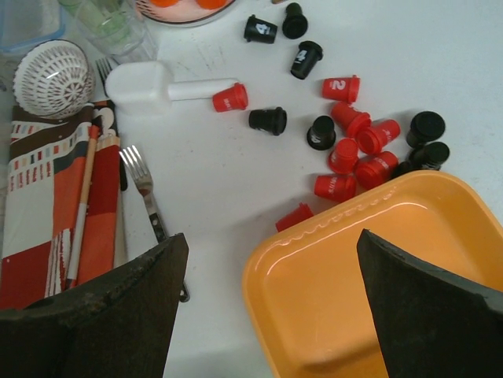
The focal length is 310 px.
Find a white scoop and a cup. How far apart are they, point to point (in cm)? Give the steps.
White scoop: pixel (142, 88), depth: about 41.1 cm
Cup: pixel (112, 24), depth: about 42.1 cm
Offset in the image plane: about 10.4 cm
Depth offset = 42.1 - 41.1 = 1.0 cm
Total distance = sqrt(offset in the image plane^2 + depth offset^2) = sqrt(10.4^2 + 1.0^2) = 10.4 cm
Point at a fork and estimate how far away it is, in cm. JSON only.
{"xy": [135, 164], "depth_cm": 42.4}
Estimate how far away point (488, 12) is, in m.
0.412
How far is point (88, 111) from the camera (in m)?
0.427
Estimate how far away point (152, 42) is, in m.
0.452
